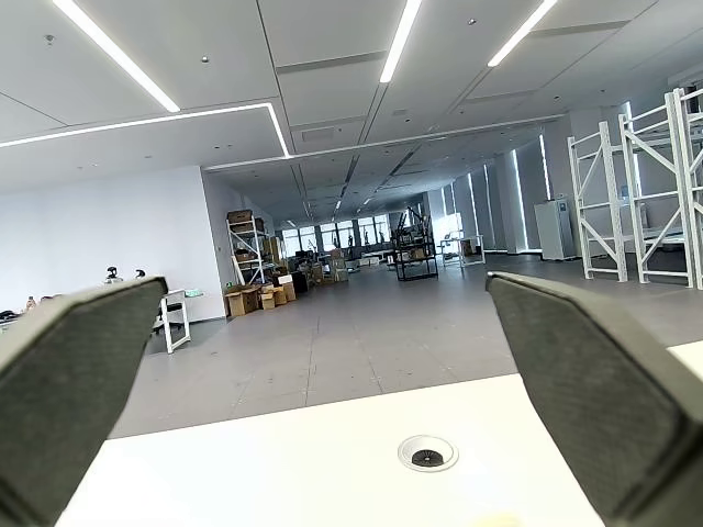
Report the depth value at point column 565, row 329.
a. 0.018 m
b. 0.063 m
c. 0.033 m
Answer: b
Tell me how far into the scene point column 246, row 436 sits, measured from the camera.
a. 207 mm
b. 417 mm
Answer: b
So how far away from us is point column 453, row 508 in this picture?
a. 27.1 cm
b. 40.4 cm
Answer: a
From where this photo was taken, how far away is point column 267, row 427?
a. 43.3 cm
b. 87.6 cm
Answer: a
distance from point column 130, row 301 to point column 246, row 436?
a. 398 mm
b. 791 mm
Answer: a
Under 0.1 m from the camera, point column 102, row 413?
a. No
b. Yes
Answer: b
